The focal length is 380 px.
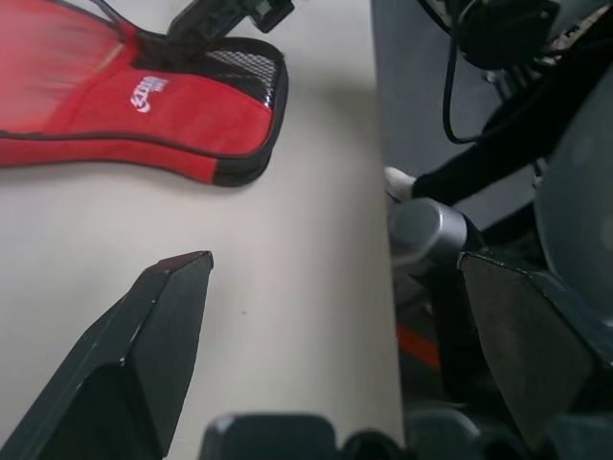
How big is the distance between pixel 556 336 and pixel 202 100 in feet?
0.789

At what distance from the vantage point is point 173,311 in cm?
7.5

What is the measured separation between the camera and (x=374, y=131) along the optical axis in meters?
0.315

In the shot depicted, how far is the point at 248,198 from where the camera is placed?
24.9 cm

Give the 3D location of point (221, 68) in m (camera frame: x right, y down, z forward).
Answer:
(-0.061, -0.119, 0.269)

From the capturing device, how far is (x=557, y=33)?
0.259 meters

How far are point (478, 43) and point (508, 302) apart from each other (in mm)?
243

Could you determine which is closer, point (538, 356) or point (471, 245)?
point (538, 356)

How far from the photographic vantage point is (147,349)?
2.51 inches

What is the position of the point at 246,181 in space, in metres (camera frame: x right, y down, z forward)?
(-0.039, -0.034, 0.246)

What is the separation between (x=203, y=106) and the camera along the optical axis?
24.7 centimetres

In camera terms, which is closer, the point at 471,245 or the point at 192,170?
the point at 192,170

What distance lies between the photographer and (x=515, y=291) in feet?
0.255

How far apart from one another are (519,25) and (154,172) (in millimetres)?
259

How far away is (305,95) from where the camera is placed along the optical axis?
308 mm

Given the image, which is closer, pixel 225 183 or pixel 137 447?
pixel 137 447

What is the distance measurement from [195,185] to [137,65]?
10.0 cm

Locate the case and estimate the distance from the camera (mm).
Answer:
(145,115), 231 mm
